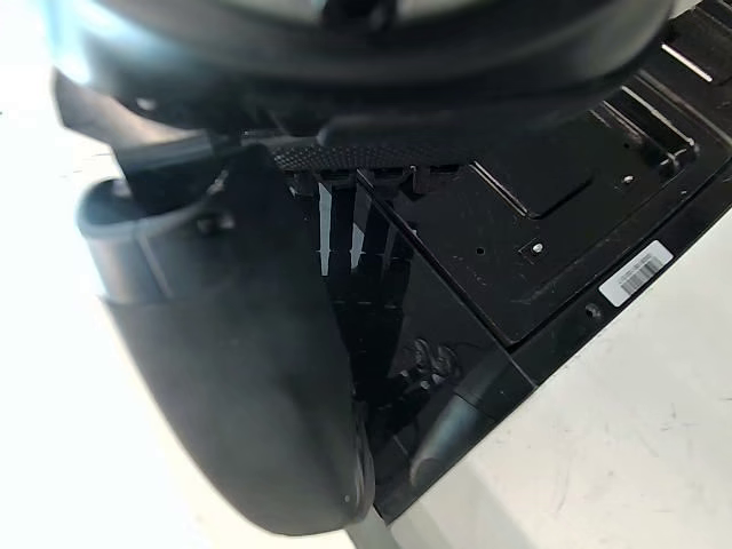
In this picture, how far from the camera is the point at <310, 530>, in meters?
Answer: 0.069 m from the camera.
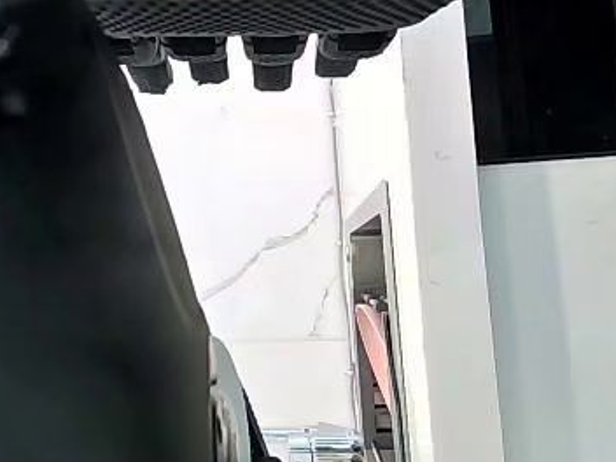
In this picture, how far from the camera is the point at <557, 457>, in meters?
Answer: 0.350 m from the camera.
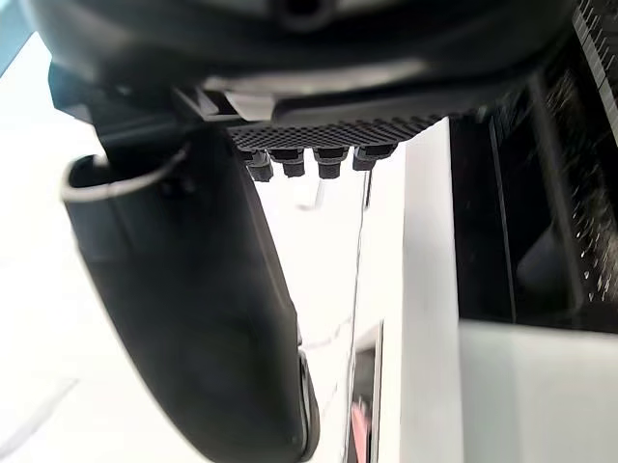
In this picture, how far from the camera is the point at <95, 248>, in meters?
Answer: 0.050 m from the camera.
